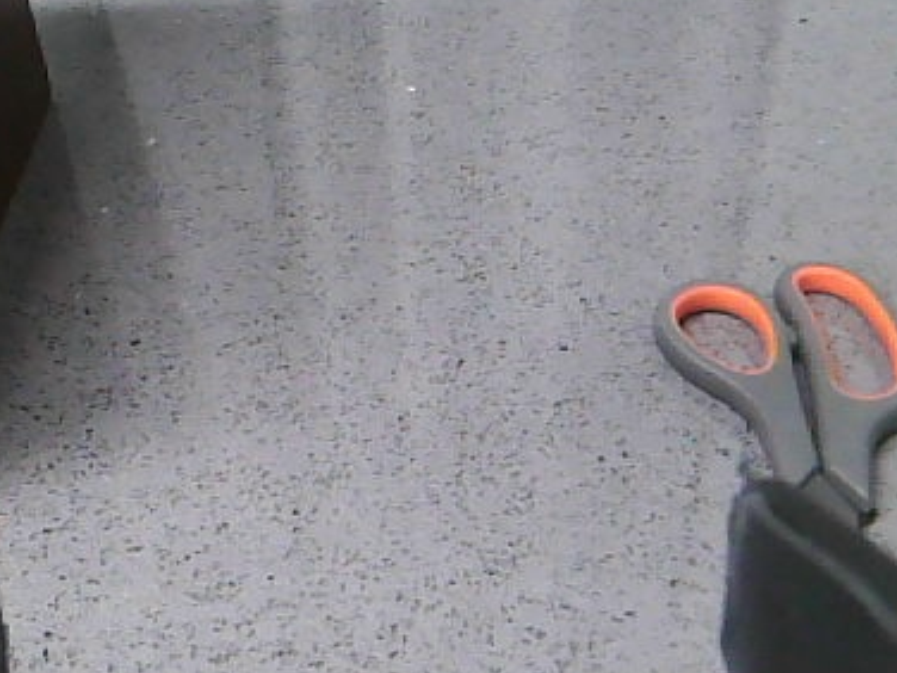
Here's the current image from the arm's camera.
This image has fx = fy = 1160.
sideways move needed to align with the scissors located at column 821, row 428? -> Right: 14 cm
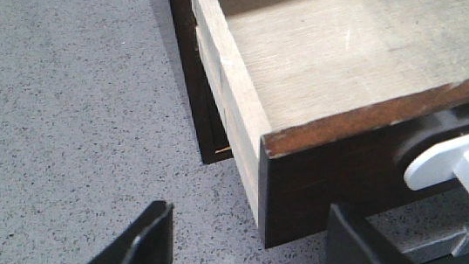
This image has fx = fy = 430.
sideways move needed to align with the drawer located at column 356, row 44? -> Right: 7 cm
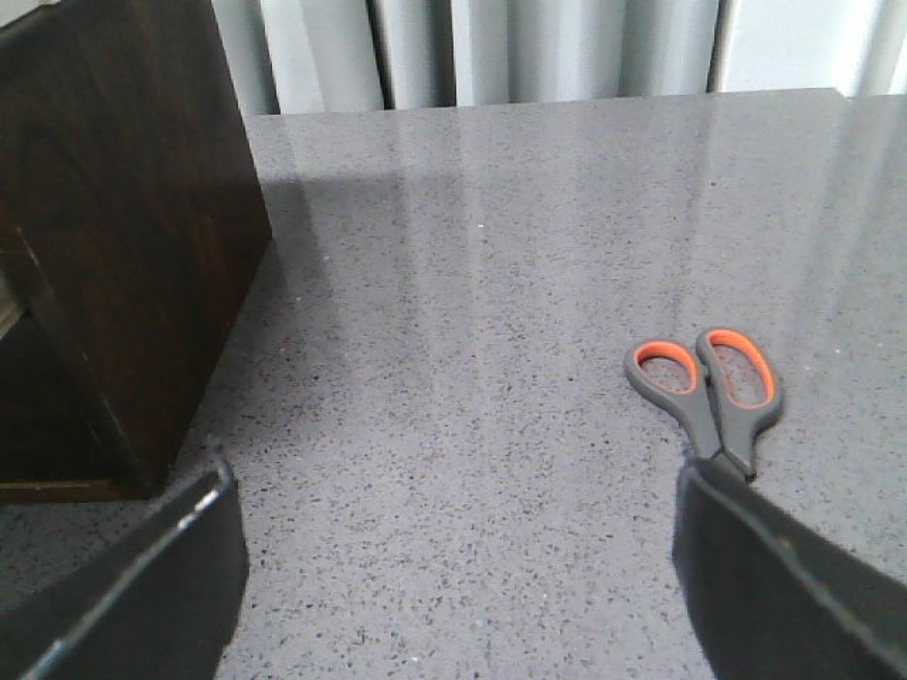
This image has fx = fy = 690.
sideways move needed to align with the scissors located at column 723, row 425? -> Right: 13 cm
